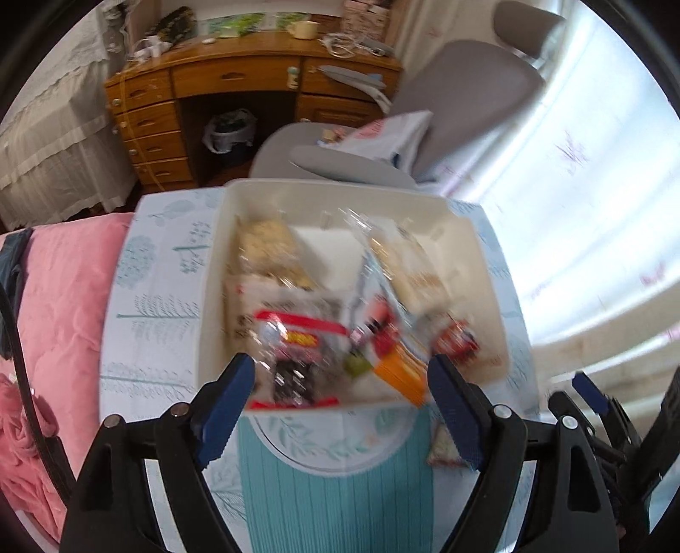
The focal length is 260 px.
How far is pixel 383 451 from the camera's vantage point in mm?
260

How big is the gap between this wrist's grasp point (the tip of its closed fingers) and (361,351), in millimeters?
134

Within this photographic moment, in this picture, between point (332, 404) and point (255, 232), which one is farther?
point (255, 232)

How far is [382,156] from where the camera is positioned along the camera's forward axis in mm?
521

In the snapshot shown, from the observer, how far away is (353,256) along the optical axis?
35.5cm

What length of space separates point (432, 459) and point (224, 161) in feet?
4.87

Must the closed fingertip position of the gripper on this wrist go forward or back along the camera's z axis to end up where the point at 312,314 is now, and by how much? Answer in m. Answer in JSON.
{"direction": "forward", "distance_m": 0.110}

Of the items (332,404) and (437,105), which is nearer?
(332,404)

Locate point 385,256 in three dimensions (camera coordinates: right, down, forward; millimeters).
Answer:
(48, -33, 262)

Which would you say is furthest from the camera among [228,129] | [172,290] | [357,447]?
[228,129]

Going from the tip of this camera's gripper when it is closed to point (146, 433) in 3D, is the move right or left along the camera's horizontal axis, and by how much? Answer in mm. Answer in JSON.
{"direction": "left", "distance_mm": 61}

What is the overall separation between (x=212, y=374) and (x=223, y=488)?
0.483ft

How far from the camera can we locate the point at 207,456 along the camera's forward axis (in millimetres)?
60

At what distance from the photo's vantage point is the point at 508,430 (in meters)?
0.06

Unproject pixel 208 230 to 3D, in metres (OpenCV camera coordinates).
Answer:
(-0.185, -0.082, 0.335)

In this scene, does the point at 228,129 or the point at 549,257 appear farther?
the point at 228,129

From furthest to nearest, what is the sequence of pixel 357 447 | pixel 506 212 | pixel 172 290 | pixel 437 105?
pixel 437 105
pixel 506 212
pixel 172 290
pixel 357 447

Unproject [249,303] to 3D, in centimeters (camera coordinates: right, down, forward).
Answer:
(-9.3, 1.6, 26.3)

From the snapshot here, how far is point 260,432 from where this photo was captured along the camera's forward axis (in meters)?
0.25

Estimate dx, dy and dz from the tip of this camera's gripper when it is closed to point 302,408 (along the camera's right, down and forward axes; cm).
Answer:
(-3.0, 6.6, 7.1)

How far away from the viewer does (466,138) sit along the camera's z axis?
0.40 m

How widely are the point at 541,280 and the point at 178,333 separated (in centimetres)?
54.4

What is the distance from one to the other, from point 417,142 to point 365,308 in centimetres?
47.1

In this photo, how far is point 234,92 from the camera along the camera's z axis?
2.295ft

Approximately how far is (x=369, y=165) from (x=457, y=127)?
22.4 cm

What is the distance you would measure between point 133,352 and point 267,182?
0.27m

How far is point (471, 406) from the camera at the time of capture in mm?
72
